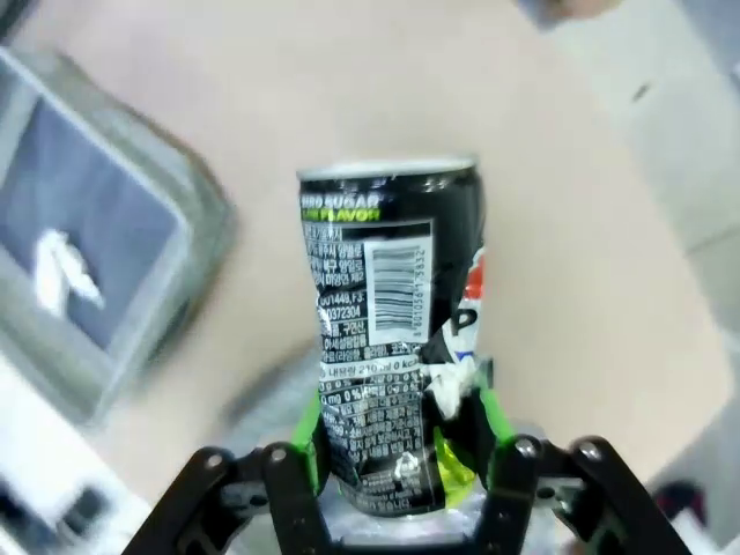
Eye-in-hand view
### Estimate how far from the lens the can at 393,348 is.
112 millimeters.

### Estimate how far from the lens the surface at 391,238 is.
102 millimeters.

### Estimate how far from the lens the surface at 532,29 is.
268 millimeters.

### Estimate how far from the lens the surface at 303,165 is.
297 millimeters.

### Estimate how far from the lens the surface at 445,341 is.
115 millimeters.

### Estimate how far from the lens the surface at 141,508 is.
383 millimeters.

